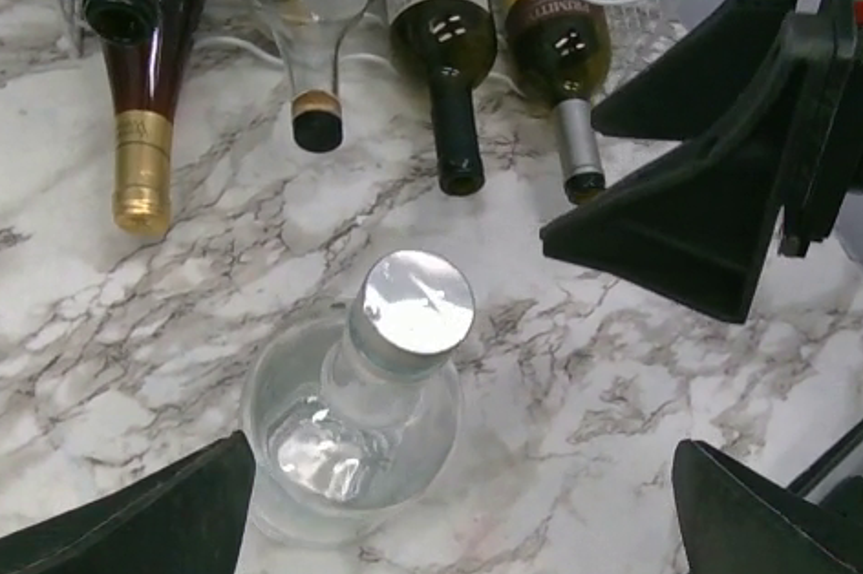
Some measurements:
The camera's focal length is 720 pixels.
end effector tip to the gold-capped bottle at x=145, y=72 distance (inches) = 14.3
